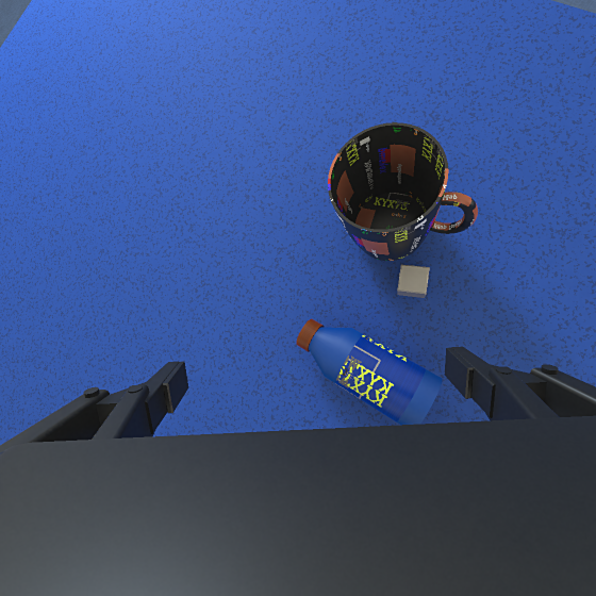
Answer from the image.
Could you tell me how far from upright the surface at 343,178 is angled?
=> About 1°
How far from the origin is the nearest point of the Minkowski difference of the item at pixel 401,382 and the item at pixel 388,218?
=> About 7.3 centimeters
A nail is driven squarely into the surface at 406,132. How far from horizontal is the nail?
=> About 1°
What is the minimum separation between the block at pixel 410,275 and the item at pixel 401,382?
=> About 5.1 centimeters
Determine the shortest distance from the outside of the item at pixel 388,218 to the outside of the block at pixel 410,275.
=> About 0.9 centimeters
